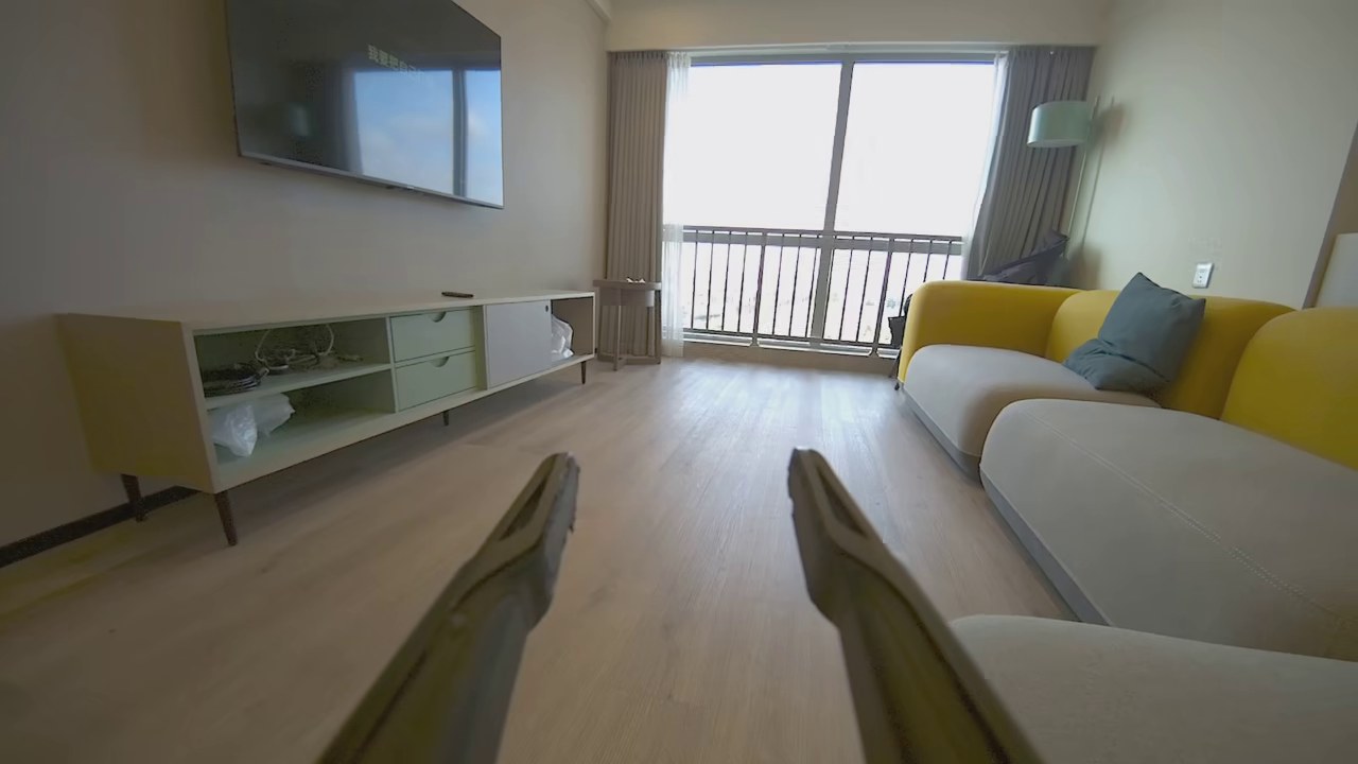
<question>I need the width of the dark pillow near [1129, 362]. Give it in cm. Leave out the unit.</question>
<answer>33.8</answer>
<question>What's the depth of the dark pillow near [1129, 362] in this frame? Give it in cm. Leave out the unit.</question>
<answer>152.2</answer>
